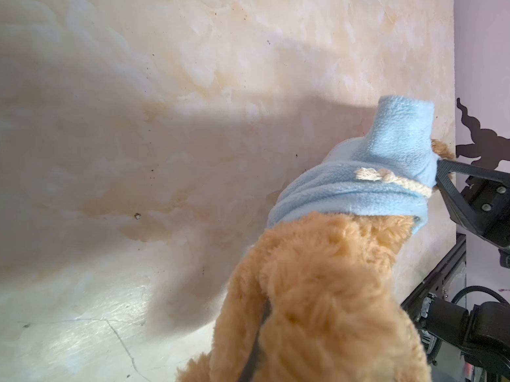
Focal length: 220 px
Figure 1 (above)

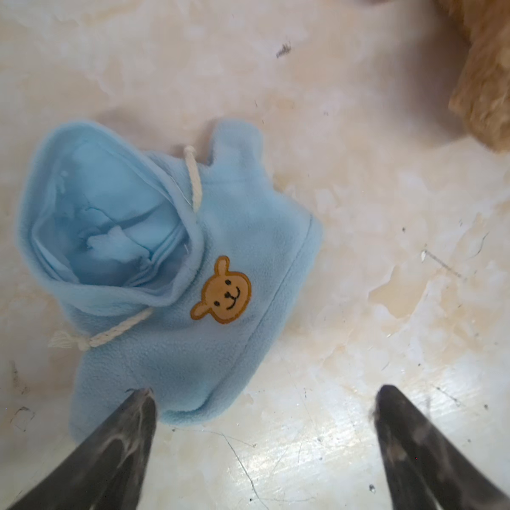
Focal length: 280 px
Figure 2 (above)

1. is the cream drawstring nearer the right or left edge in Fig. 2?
Left.
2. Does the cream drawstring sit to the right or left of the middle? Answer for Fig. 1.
Right.
